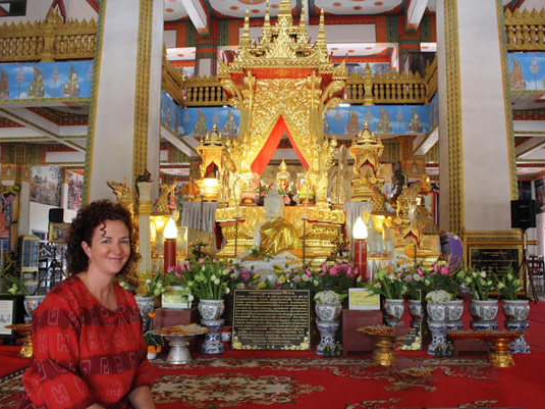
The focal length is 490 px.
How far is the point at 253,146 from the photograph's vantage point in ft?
24.7

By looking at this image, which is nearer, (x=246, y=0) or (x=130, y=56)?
(x=130, y=56)

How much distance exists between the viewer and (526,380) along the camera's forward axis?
2550mm

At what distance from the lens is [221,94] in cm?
1089

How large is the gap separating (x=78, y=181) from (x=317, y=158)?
1368 cm

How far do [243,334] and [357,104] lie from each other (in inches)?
326

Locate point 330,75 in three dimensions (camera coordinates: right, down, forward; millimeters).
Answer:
(889, -1962, 7452)

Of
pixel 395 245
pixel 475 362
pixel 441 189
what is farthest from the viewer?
pixel 441 189

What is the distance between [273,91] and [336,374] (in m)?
5.66

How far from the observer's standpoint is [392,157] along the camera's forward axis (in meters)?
12.1

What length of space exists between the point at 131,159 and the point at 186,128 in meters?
3.12

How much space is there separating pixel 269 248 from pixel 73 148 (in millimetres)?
9596

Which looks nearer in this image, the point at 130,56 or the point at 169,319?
the point at 169,319

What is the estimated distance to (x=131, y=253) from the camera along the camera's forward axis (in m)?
1.64

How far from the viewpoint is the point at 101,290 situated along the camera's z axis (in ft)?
4.90

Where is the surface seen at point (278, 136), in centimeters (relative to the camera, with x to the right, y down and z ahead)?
(10, -109, 778)

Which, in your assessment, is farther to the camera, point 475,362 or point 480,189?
point 480,189

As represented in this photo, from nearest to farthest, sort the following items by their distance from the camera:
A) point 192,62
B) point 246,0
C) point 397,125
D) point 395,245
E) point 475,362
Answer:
point 475,362
point 395,245
point 397,125
point 246,0
point 192,62

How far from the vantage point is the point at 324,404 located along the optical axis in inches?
86.6

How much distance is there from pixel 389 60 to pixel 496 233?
10072mm

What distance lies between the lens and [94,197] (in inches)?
308

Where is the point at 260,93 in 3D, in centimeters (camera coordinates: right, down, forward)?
(-19, -175, 771)

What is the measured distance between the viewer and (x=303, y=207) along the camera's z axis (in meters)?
6.90
